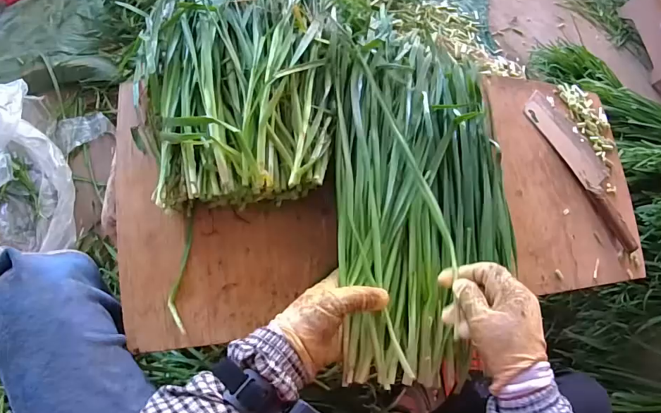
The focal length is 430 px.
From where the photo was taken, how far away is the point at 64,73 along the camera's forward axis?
0.885 metres

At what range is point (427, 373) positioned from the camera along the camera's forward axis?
425 millimetres

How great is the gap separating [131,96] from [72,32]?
749 mm

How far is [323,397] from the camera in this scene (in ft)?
2.131

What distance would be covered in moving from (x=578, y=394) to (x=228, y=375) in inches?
14.85

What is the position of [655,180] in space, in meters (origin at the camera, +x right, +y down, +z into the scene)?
(0.700, -0.102, 0.748)

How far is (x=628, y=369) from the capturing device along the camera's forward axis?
72.6 cm

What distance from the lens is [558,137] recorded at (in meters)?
0.613

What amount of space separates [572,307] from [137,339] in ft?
3.004

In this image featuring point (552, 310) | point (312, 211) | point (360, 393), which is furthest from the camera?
point (552, 310)

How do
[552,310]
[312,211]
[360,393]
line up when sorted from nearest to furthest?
[312,211], [360,393], [552,310]

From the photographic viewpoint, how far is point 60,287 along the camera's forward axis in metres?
0.327

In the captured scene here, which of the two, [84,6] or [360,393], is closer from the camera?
[360,393]

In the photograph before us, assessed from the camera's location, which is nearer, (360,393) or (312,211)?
(312,211)

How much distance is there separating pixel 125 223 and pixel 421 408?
24.93 inches

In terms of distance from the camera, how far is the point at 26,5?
0.988 meters

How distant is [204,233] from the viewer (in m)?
0.460

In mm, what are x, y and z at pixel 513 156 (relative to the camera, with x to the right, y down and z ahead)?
(262, -82, 587)

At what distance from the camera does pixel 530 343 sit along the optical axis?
318 millimetres

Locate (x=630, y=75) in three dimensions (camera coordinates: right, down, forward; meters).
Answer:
(1.227, -0.628, 1.437)

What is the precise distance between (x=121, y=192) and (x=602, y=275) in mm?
669

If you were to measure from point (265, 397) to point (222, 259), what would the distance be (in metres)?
0.170
